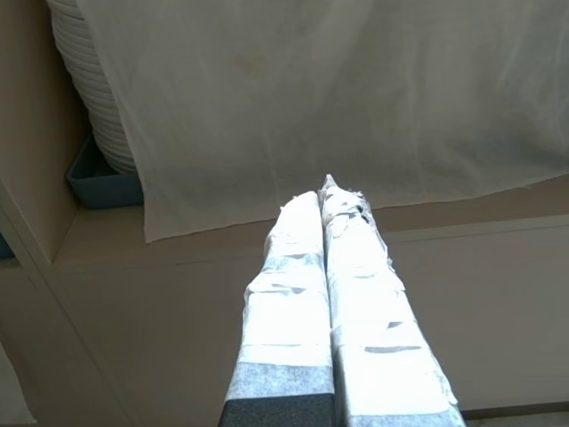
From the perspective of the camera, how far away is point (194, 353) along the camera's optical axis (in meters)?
0.58

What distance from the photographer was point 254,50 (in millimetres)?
457

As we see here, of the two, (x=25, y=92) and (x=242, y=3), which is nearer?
(x=242, y=3)

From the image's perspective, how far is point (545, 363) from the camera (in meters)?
0.62

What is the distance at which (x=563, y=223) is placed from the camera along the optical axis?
47.8 centimetres

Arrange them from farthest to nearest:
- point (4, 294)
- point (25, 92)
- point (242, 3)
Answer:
point (4, 294), point (25, 92), point (242, 3)

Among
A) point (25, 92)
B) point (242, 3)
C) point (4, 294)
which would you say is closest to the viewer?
point (242, 3)

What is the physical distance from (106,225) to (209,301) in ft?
0.46

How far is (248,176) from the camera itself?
0.52m

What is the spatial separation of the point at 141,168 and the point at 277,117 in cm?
15.2

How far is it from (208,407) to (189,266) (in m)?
0.27

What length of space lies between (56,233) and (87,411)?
0.950ft

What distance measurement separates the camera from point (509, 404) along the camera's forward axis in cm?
68.0

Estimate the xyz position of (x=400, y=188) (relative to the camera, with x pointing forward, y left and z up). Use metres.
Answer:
(0.505, -0.120, 0.026)

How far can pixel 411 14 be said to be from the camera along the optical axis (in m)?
0.44

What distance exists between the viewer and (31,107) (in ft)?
1.57

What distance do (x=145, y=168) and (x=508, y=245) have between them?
0.38 meters

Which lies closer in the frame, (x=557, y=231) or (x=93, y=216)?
(x=557, y=231)

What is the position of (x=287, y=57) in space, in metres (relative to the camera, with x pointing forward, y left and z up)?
(0.463, -0.002, 0.146)

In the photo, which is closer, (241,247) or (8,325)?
(241,247)

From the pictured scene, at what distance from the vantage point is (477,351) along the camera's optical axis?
593 millimetres

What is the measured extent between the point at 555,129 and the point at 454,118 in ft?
0.34

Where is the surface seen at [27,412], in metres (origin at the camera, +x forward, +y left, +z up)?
(0.617, 0.334, -0.258)
